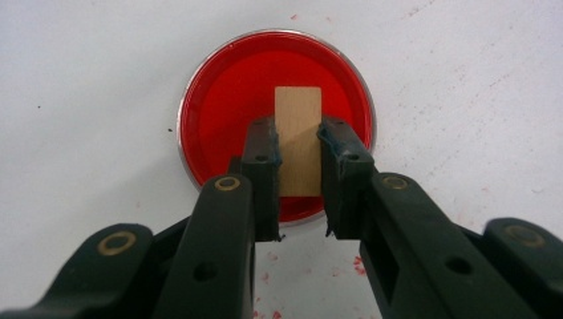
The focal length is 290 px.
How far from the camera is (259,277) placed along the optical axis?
12.6cm

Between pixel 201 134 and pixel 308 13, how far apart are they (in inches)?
2.83

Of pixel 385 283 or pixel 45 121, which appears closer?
pixel 385 283

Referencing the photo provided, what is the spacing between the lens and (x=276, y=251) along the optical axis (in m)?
0.126

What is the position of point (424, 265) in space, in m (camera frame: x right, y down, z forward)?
(0.026, 0.019, 0.052)

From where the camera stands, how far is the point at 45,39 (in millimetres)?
130

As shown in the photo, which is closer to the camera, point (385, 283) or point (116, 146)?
point (385, 283)

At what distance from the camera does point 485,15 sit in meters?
0.127

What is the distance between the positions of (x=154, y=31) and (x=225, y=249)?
11.4cm

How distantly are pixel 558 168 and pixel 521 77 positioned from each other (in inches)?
1.68

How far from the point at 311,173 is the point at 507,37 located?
11.0 centimetres

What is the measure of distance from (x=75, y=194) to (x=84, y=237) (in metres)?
0.019

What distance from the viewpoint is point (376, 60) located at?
0.417 ft

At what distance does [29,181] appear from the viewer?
0.421 feet

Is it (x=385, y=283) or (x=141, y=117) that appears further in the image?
(x=141, y=117)

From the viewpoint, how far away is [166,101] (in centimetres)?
12.8

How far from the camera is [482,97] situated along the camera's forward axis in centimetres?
12.6

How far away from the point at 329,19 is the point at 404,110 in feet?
0.172

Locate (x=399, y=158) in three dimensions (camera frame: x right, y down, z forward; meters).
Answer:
(0.052, 0.000, 0.126)

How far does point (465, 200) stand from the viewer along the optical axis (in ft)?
0.411

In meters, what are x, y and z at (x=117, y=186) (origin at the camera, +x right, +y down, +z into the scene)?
(-0.073, 0.012, 0.127)
